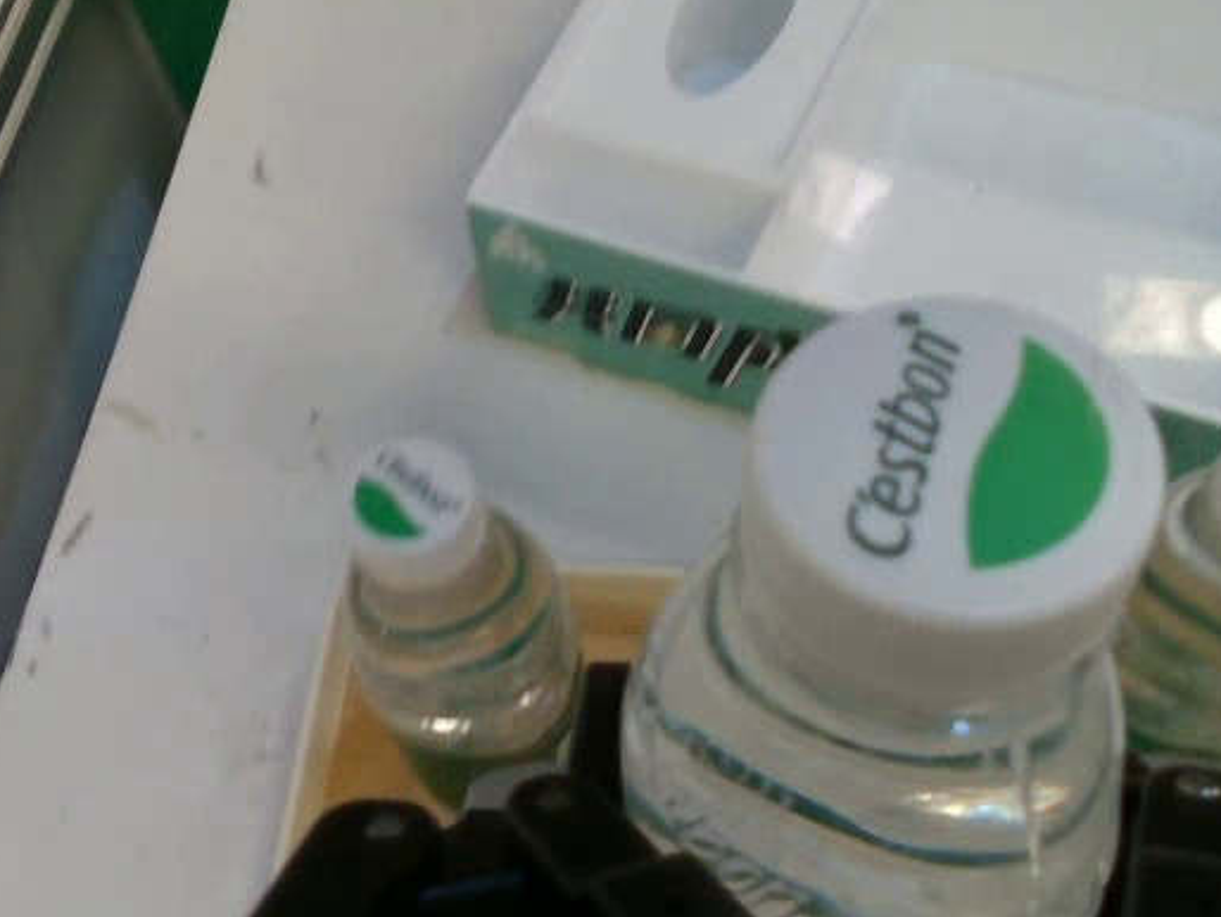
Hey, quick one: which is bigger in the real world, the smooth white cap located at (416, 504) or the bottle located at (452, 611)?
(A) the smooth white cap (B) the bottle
B
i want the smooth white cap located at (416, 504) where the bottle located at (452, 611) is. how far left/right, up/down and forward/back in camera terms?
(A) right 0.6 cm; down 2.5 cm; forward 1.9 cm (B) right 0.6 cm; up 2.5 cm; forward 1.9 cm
A
